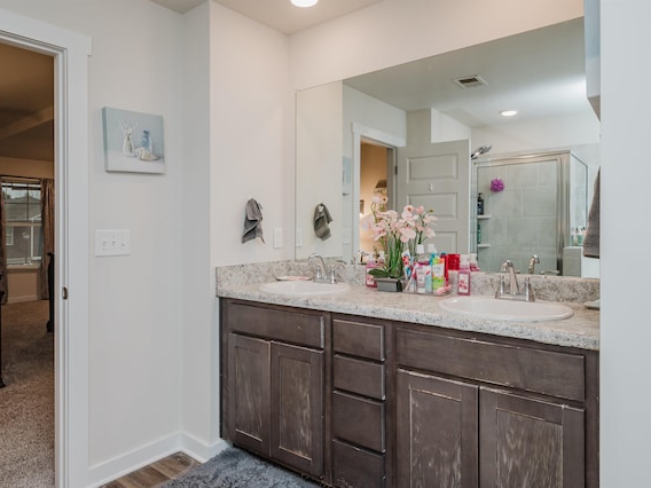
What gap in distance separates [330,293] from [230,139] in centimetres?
100

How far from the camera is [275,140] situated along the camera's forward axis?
2683 millimetres

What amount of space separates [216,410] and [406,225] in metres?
1.40

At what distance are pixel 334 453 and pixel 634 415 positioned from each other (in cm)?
117

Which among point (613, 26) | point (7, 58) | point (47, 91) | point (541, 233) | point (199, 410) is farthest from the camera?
point (47, 91)

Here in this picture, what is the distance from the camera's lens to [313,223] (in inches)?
107

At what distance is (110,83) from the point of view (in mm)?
2153

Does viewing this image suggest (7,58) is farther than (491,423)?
Yes

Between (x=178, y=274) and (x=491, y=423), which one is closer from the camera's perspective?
(x=491, y=423)

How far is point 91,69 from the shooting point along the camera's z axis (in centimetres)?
208

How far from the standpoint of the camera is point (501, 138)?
210cm

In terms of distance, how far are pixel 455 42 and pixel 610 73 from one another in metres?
1.00

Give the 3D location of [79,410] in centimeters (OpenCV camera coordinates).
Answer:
(-114, 77, 205)

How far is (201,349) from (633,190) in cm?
202

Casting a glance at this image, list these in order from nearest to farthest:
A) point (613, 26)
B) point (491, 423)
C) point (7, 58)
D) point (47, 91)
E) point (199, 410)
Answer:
point (613, 26)
point (491, 423)
point (199, 410)
point (7, 58)
point (47, 91)

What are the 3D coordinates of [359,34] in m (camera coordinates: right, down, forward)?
(0.18, -1.14, 2.41)

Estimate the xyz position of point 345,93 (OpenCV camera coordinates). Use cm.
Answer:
(11, -86, 254)

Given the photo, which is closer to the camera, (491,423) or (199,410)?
(491,423)

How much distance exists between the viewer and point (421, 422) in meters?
1.65

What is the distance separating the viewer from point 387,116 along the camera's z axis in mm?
2417

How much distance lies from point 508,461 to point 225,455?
148cm

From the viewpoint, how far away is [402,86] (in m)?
2.33

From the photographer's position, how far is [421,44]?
2.19 m
